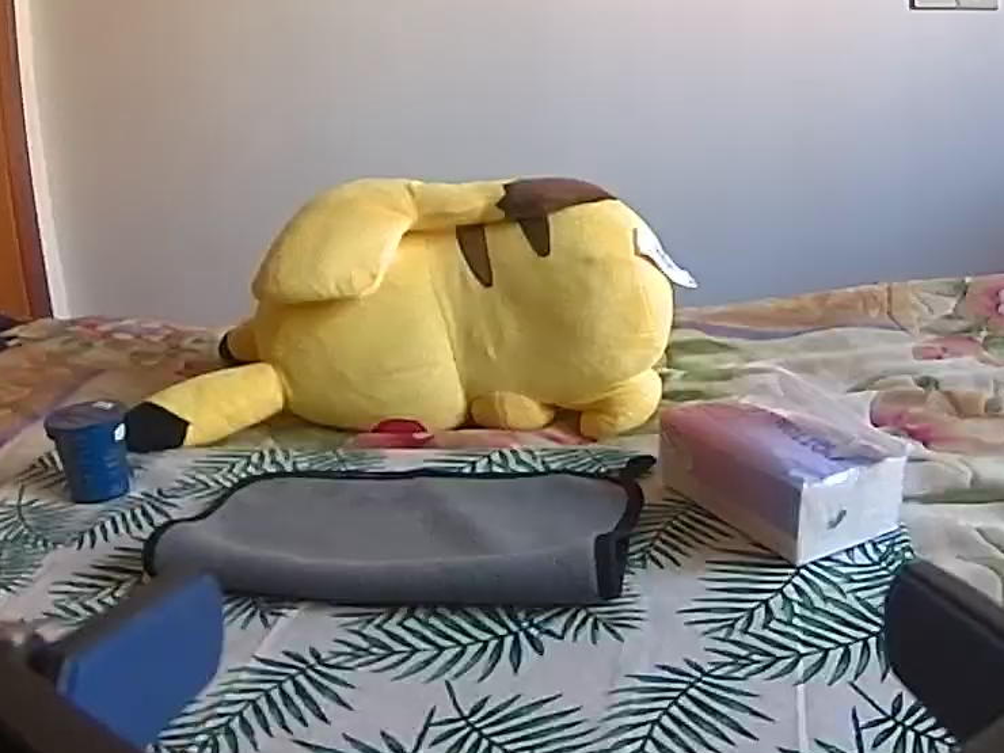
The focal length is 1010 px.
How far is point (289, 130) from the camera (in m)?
1.941
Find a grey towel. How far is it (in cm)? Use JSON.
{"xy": [550, 533], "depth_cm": 61.0}
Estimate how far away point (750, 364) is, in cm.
98.0
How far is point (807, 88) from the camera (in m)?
1.770
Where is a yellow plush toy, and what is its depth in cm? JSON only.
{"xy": [436, 307], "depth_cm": 88.0}
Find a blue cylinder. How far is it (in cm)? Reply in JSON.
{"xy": [90, 429], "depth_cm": 69.9}
